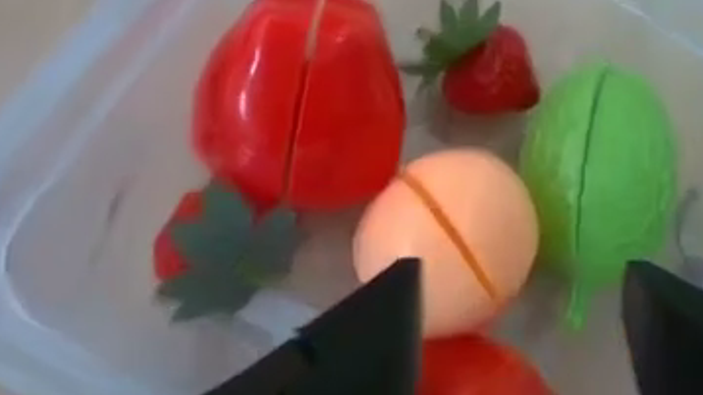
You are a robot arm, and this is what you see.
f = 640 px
The depth at the point at (77, 319) is 20 cm.
Between the point at (18, 142) and the point at (236, 54), the distance is 5 cm.
Looking through the camera, the point at (370, 103) is about 17 cm away.
The distance between the lens and the point at (586, 187) is 17 cm.
Of the point at (18, 142) and the point at (236, 54), the camera is farther from the point at (236, 54).
The vector from the point at (576, 89) to the point at (499, 56) has a length of 3 cm.
